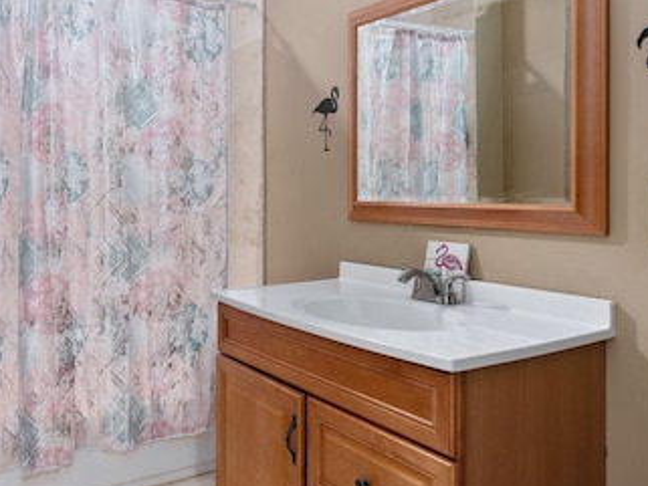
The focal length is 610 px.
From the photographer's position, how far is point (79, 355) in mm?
2114

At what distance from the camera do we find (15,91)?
188 cm

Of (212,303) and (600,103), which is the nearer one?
(600,103)

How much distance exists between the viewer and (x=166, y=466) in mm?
2421

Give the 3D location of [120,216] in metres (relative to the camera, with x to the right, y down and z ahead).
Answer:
(-0.75, -0.10, 2.16)

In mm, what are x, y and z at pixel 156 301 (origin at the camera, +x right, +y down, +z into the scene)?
(-641, 221, 2288)

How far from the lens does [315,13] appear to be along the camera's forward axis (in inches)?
85.8

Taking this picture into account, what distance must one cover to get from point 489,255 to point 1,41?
5.38 ft

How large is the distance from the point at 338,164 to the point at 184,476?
4.56ft

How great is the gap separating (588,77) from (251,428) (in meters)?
1.20

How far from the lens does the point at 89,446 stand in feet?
7.19

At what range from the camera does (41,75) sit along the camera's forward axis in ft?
6.33

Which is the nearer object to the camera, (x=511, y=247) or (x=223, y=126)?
(x=511, y=247)

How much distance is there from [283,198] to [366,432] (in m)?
1.21

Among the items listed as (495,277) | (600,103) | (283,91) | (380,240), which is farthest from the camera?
(283,91)

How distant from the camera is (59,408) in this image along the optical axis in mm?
2080

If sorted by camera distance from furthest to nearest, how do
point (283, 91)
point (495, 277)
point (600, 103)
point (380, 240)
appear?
point (283, 91), point (380, 240), point (495, 277), point (600, 103)

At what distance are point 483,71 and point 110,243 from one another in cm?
136

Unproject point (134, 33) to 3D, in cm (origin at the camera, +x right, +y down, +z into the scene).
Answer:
(-70, -78, 214)

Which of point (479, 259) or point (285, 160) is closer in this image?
point (479, 259)

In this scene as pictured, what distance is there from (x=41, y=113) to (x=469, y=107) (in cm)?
137

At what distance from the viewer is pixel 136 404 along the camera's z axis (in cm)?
228

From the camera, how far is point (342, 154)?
213 centimetres
